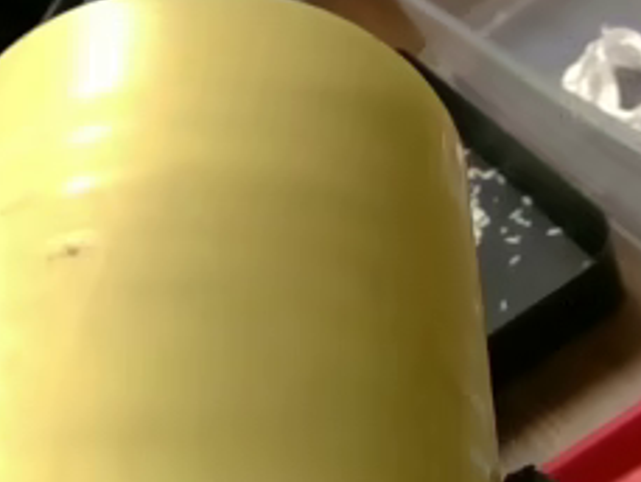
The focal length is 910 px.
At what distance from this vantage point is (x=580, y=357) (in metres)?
0.45

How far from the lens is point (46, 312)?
0.08 metres

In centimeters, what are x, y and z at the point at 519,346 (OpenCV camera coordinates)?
(8.9, 4.8, 44.1)

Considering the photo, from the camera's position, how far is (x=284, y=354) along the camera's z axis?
8.0cm

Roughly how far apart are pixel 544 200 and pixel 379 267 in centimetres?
43.3

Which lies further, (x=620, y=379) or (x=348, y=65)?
(x=620, y=379)

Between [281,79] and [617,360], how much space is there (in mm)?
378

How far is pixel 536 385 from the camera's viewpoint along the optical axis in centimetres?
45.0

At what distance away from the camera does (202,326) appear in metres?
0.08

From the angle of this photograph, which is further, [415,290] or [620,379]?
[620,379]

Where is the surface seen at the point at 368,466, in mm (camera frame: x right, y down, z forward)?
(4, 19, 80)

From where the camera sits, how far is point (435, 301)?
94 mm

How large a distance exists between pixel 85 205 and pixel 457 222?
4.2 cm

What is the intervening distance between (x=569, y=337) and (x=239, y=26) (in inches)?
15.09

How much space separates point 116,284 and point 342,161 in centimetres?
2.6

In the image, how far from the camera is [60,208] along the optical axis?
8.4 cm

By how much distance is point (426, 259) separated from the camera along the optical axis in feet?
0.31

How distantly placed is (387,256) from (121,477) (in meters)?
0.03

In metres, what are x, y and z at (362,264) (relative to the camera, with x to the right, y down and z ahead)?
(0.004, 0.002, 0.088)

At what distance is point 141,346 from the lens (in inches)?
3.07

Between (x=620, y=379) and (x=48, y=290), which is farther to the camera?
(x=620, y=379)
